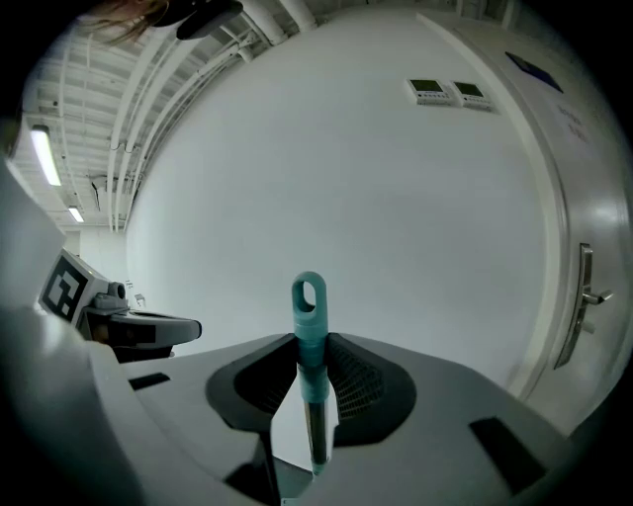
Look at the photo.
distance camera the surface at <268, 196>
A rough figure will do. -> 22 centimetres
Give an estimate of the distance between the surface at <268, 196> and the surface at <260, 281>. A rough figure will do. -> 13 centimetres
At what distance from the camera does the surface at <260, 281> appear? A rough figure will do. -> 22 centimetres
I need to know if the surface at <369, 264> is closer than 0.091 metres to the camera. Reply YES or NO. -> NO
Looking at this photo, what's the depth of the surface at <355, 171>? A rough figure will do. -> 21 centimetres
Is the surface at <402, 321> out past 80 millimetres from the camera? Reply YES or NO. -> YES
